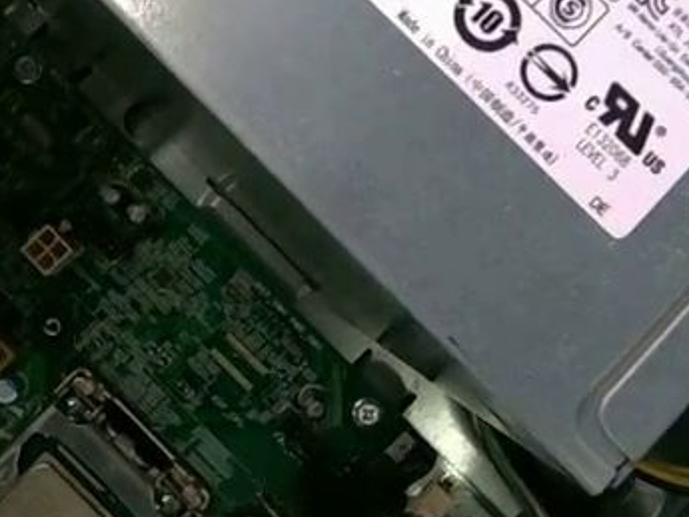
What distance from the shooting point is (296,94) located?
7.6 centimetres

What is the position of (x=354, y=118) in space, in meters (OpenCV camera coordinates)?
(0.001, -0.014, 0.077)

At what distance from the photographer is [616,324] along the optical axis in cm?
8.0

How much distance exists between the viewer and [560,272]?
79 mm

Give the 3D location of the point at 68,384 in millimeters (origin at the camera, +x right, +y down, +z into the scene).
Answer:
(-72, 33, 204)

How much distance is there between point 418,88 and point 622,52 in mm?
21

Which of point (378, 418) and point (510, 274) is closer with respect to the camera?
point (510, 274)

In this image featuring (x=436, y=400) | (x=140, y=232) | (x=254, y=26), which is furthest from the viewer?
(x=436, y=400)

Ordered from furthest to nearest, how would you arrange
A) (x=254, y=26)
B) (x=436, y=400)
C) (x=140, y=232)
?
(x=436, y=400) > (x=140, y=232) > (x=254, y=26)

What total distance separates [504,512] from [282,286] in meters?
0.087

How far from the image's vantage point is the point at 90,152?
0.208 metres

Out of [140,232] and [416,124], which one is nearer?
[416,124]

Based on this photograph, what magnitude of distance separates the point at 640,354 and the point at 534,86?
0.028 m

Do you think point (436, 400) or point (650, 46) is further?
point (436, 400)

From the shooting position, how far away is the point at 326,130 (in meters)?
0.076

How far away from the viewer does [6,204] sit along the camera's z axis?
0.671ft

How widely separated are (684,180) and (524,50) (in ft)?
0.067

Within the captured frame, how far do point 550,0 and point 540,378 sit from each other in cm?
3.7

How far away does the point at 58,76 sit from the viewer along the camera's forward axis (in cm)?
20.7

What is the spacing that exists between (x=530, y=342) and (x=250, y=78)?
3.7cm

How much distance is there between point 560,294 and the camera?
0.079m

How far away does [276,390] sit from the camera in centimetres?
21.5

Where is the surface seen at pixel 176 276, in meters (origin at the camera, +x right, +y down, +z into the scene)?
(-0.045, 0.005, 0.211)
